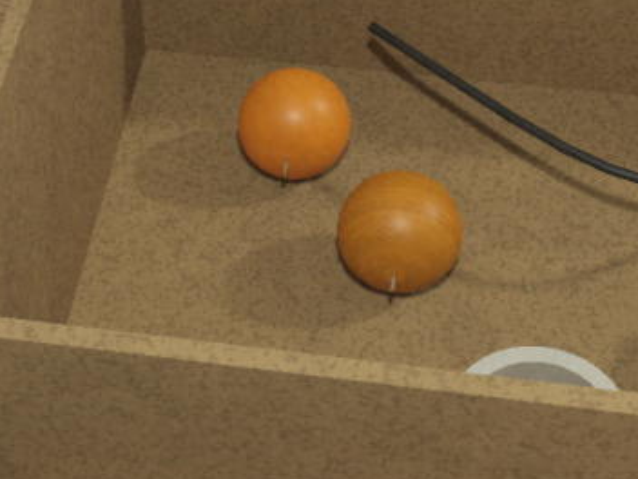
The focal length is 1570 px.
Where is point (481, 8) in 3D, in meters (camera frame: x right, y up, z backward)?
(0.100, 0.143, -0.981)

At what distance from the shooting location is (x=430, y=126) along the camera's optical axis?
1.00 m

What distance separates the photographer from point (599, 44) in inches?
39.04

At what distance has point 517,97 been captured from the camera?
3.345 ft

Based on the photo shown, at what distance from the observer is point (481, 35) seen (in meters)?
1.00

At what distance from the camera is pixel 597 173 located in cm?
97.9

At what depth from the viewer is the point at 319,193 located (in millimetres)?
967

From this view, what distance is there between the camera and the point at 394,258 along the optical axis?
2.862 ft

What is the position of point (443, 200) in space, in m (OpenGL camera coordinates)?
(0.069, 0.022, -0.881)

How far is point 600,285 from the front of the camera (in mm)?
924

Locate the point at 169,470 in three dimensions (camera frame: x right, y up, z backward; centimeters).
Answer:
(-6.6, -10.2, -69.4)

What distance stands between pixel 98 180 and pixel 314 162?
131 mm

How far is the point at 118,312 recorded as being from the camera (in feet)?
2.98
